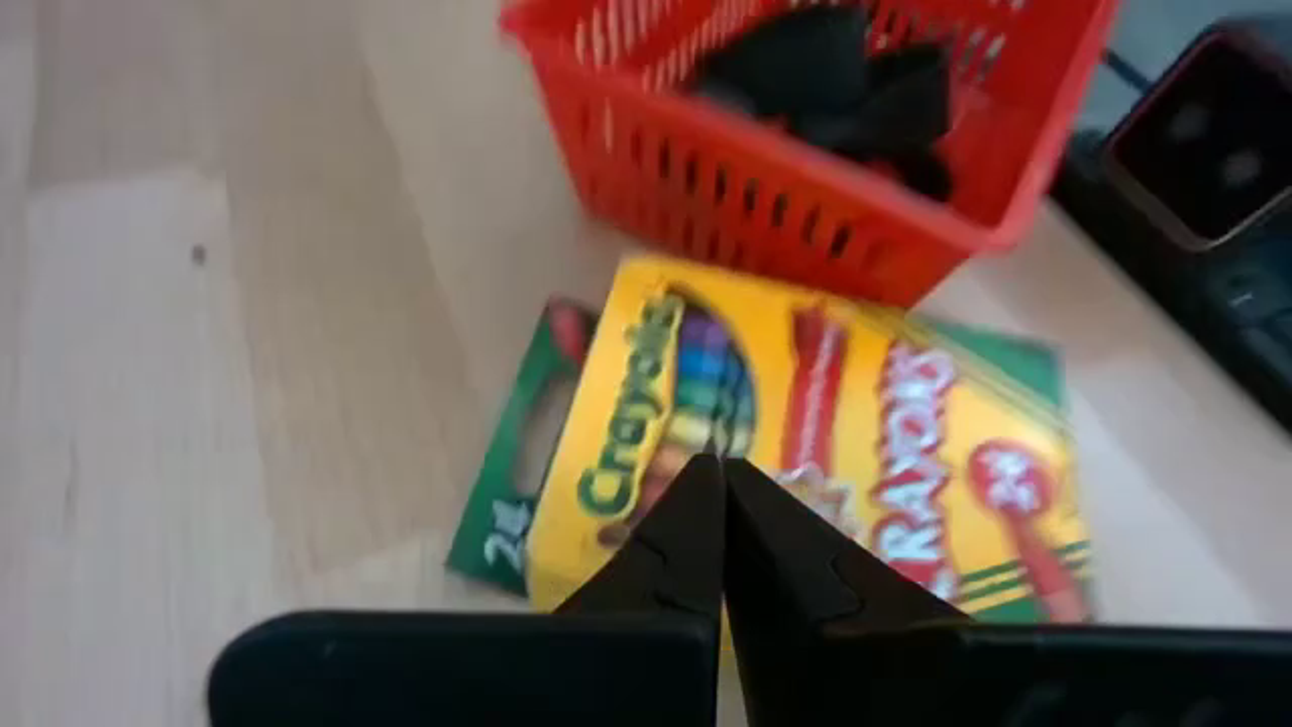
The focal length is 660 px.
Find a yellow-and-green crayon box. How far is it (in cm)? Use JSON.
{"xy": [891, 406], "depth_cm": 13.8}
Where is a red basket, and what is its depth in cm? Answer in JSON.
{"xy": [693, 174], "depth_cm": 15.9}
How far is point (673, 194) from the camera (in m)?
0.169
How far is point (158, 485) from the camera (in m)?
0.145
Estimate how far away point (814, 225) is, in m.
0.152
